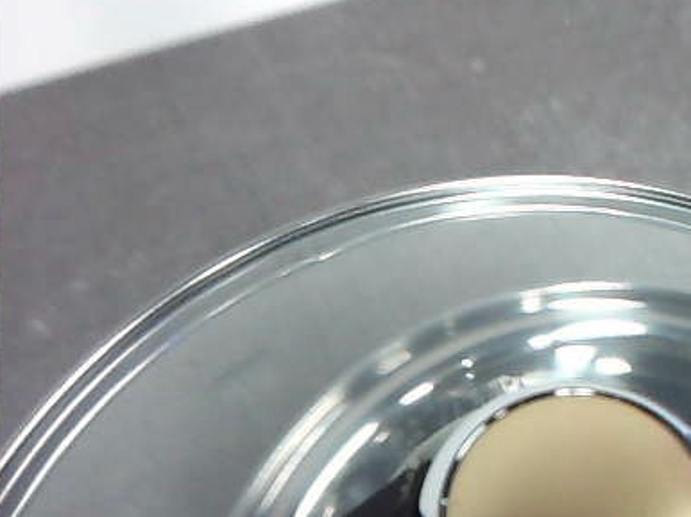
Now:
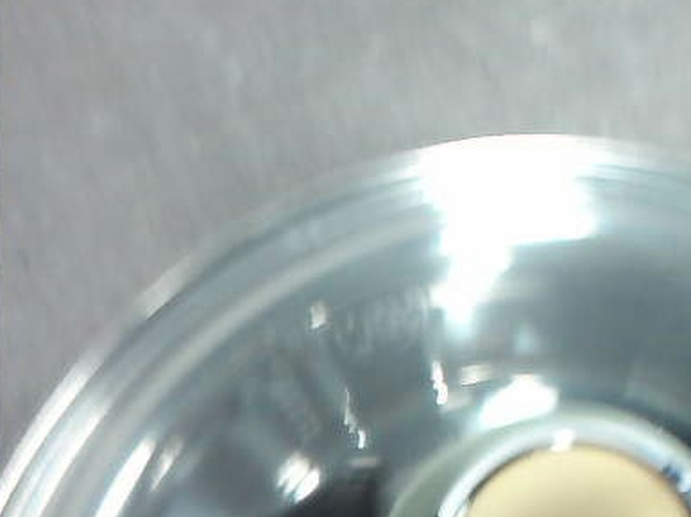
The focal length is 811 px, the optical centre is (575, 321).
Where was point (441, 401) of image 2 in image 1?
hidden
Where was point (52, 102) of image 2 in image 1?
[215, 239]
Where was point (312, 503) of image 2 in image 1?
on the gripper
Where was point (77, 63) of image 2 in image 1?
[234, 209]
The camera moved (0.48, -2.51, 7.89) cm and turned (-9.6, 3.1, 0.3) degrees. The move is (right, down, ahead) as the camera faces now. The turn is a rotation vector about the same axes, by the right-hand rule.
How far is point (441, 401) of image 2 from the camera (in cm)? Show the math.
In image 1: hidden, so can't triangulate
Depth by eye ≈ 25.1 cm
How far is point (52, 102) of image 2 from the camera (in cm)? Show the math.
In image 1: (215, 239)
Lens distortion: small
Without the rotation = (215, 239) rotated by (9.6, -3.1, -0.3) degrees = (148, 96)
Parallax in x = 148 − 52 = 96 px
Pixels from centre = 148 − 575 = -427 px
Depth = (focal length × move right − pixels from centre × move ahead) / parallax = (811 × 0.48 − (-427) × 7.89) / 96 = (389.28 − (-3369.03)) / 96 = 3758.31 / 96 = 39.1 cm
